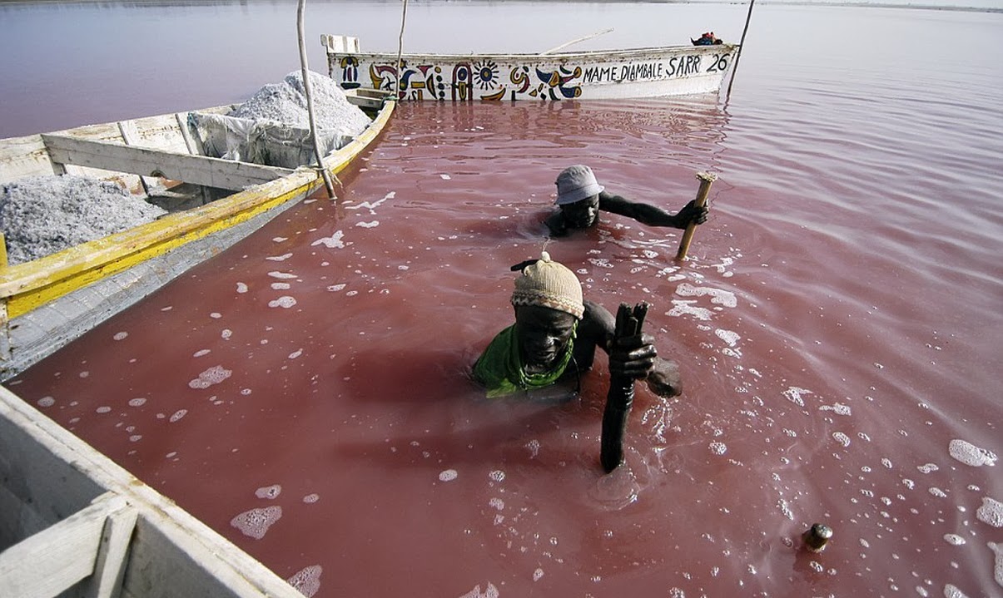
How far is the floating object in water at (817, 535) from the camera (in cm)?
207.0
